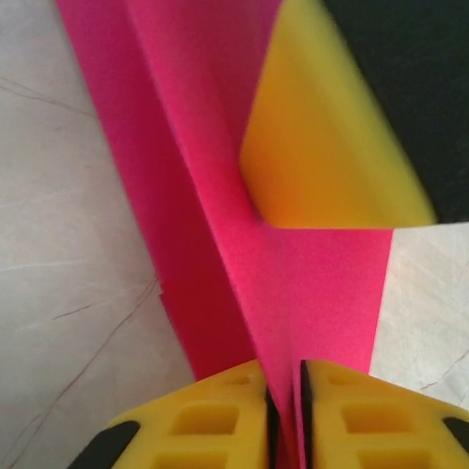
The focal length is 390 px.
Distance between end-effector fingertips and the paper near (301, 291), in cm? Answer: My estimate: 2.6 cm.
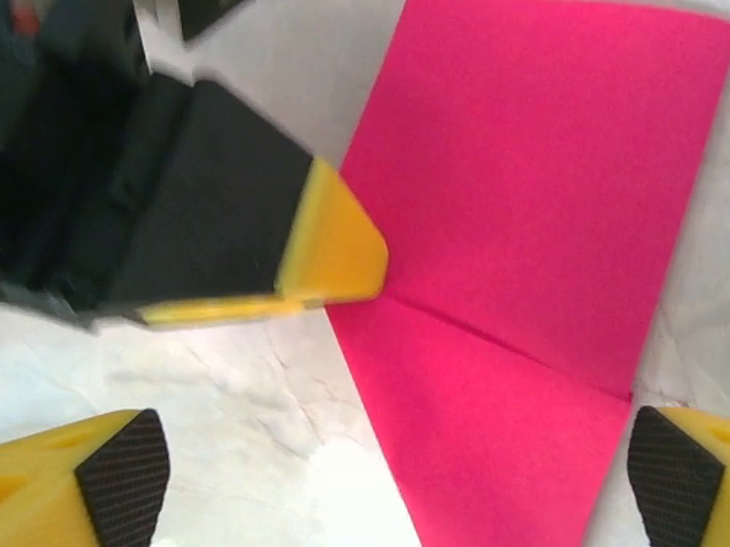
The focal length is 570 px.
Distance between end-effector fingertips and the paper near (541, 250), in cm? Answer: My estimate: 9.0 cm.
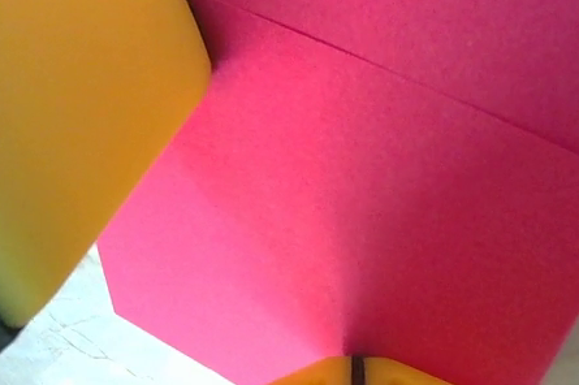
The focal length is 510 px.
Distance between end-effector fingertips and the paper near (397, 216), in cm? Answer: My estimate: 4.0 cm.
